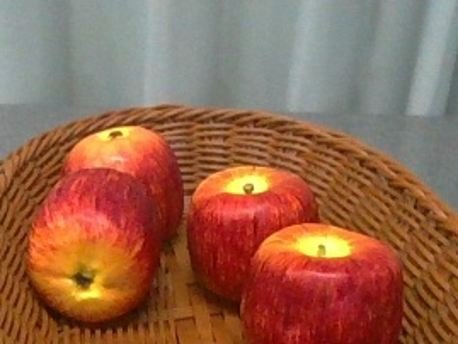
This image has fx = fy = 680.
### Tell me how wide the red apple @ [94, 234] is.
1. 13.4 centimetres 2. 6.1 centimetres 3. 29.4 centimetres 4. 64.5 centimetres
2.

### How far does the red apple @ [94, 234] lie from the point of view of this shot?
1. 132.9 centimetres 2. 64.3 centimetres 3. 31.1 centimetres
3.

